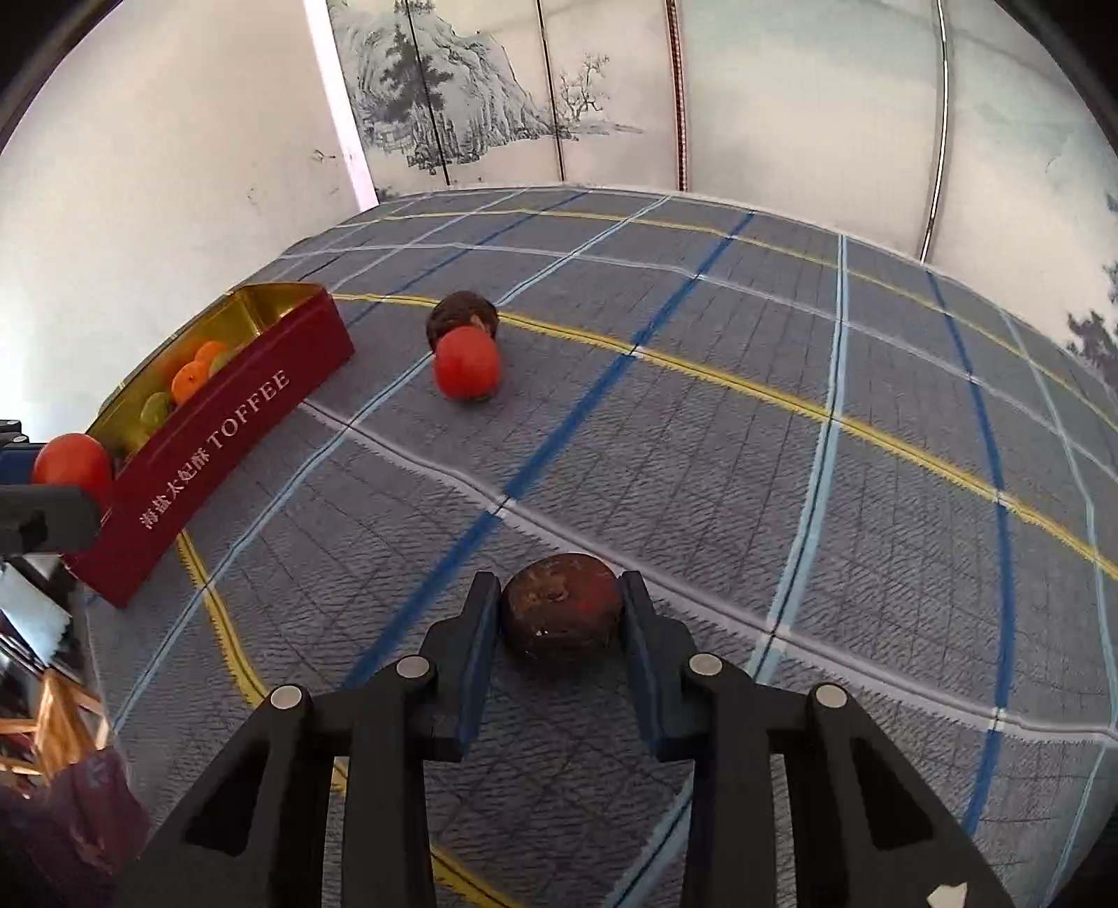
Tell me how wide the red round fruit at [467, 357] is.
3.0 cm
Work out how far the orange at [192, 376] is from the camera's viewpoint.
22.2 cm
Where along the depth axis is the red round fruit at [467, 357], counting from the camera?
18.0 cm
